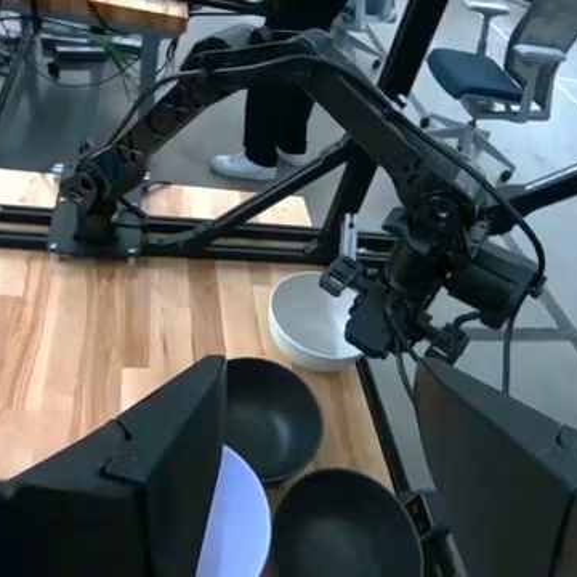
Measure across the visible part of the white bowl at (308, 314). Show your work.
Physical span ~ 14.0 cm
Edges: (306, 273), (319, 370)
Apparent span = sqrt((319 - 306)**2 + (370 - 273)**2) = 98 px
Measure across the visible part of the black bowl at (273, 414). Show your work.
Physical span ~ 13.7 cm
Edges: (271, 483), (276, 365)
Apparent span = sqrt((276 - 271)**2 + (483 - 365)**2) = 118 px
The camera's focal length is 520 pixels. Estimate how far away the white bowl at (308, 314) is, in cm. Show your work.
Depth = focal length * physical span / apparent span = 520 * 14.0 / 98 = 74.3 cm
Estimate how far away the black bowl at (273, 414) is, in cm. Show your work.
Depth = focal length * physical span / apparent span = 520 * 13.7 / 118 = 60.4 cm
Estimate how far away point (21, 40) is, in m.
2.535
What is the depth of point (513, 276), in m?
0.512
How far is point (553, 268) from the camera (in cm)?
264.2
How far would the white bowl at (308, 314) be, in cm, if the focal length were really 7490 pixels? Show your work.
Depth = focal length * physical span / apparent span = 7490 * 14.0 / 98 = 1070.0 cm
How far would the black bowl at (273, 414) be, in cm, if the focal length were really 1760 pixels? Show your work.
Depth = focal length * physical span / apparent span = 1760 * 13.7 / 118 = 204.3 cm
